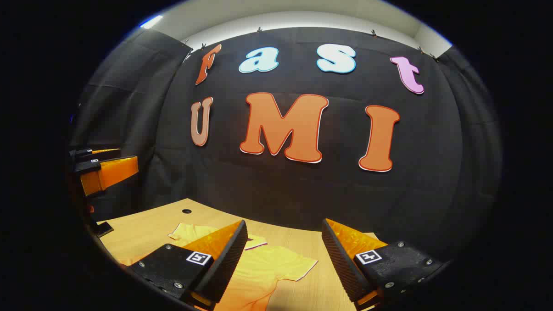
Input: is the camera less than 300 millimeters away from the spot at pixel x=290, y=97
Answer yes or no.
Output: No
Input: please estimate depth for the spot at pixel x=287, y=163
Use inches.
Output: About 23.9 inches from the camera.
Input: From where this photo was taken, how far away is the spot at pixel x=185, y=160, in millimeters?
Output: About 770 millimeters.
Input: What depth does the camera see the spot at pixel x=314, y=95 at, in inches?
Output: Maybe 21.3 inches.
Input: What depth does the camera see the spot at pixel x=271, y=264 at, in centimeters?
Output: 34.1 centimeters or so.
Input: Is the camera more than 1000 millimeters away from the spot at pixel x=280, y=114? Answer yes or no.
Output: No
